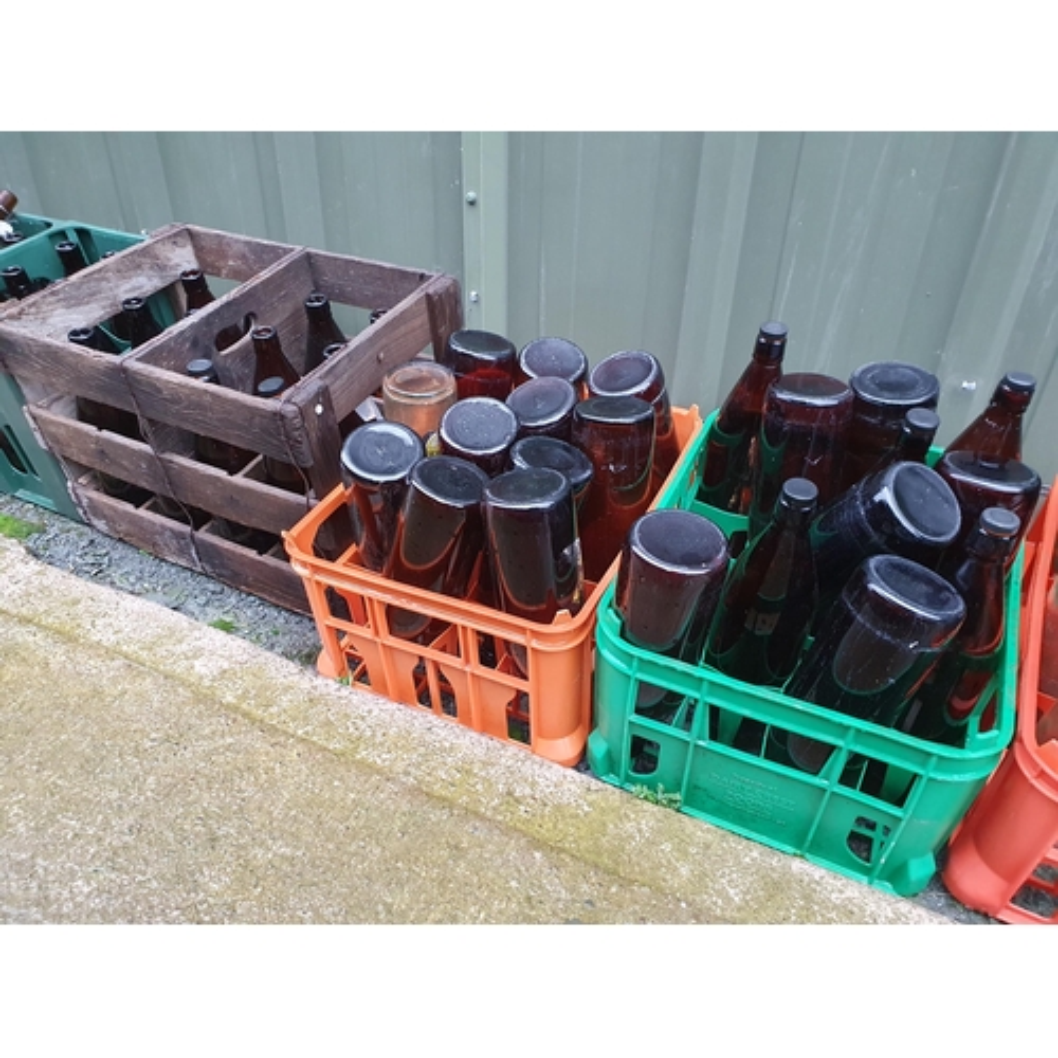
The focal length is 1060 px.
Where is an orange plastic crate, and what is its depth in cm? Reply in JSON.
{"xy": [470, 635], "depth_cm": 93.9}
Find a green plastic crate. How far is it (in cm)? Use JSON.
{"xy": [779, 794], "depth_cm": 90.7}
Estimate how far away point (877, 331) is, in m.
1.305
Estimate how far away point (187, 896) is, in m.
0.888
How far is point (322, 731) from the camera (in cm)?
101.8
